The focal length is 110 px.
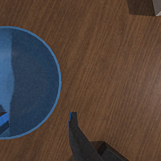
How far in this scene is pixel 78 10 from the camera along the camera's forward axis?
205 mm

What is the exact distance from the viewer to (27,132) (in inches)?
5.49

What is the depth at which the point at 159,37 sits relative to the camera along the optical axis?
0.654 ft

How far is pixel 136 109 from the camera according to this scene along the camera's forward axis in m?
0.190

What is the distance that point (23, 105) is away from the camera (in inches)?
7.38

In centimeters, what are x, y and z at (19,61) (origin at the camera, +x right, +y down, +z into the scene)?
(-10.7, -3.2, 19.3)

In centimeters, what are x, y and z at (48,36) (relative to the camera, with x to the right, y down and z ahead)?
(-5.8, -7.9, 20.1)

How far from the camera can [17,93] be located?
190 mm

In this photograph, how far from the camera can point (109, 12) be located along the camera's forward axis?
204mm

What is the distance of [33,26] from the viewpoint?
20.3cm

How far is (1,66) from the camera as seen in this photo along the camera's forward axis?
7.45 inches

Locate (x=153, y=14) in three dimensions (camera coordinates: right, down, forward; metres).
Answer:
(0.133, -0.120, 0.203)
